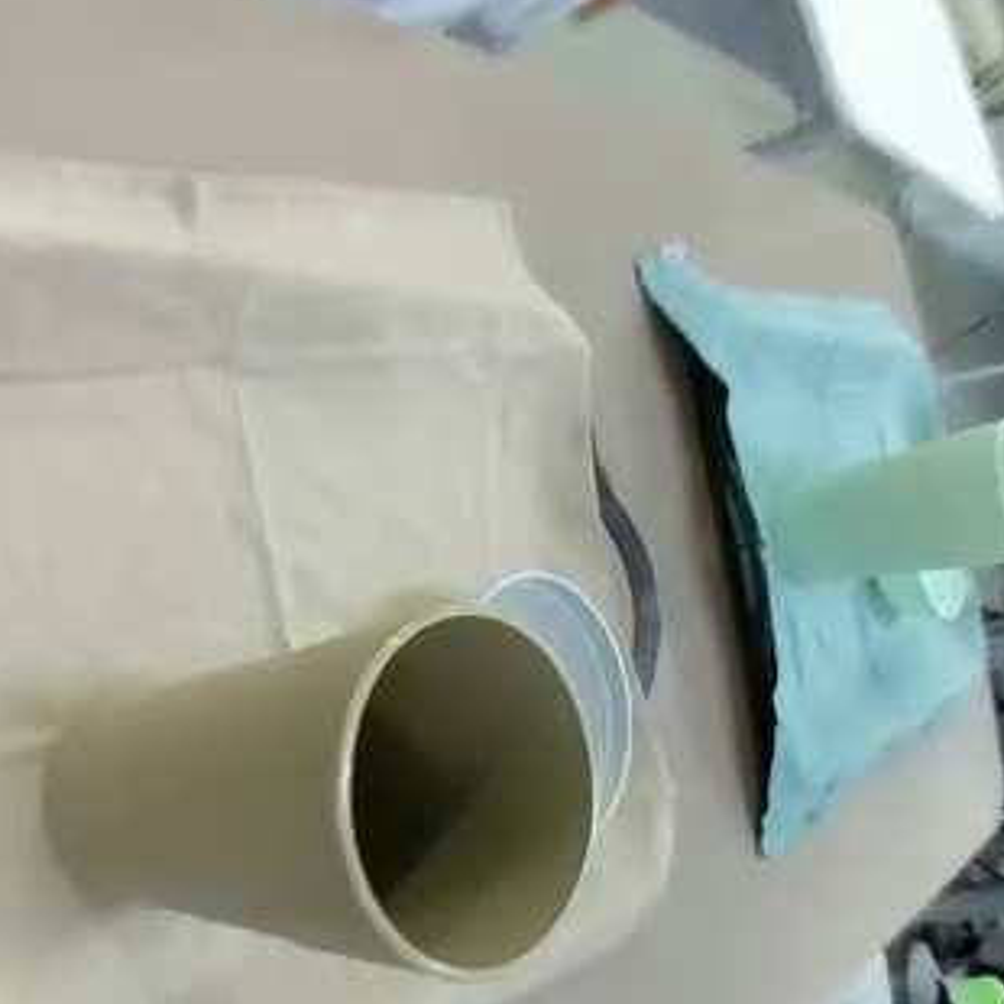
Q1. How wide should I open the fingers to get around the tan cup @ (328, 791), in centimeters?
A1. 7.6 centimeters

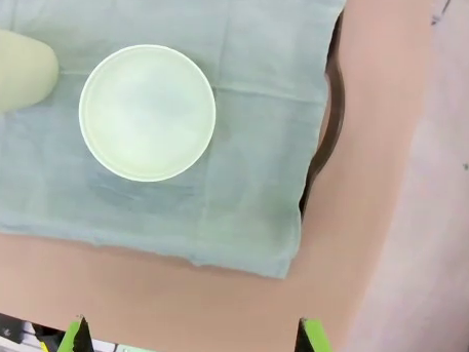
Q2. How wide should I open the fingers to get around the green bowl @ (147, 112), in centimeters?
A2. 11.7 centimeters

